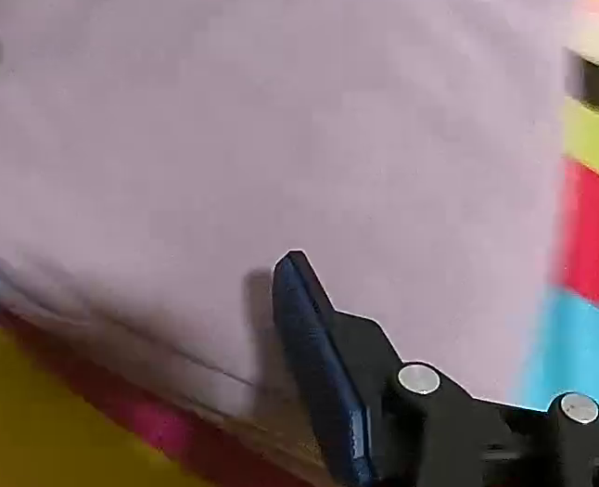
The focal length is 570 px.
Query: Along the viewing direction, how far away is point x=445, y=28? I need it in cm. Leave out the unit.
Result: 19.4
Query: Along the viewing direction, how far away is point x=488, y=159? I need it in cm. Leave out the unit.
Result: 16.5
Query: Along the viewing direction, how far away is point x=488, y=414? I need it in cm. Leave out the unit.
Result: 8.5
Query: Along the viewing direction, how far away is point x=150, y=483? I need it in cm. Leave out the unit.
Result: 14.1
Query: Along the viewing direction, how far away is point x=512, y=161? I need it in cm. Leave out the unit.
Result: 16.6
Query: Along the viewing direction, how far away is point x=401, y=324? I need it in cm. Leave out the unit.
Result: 13.4
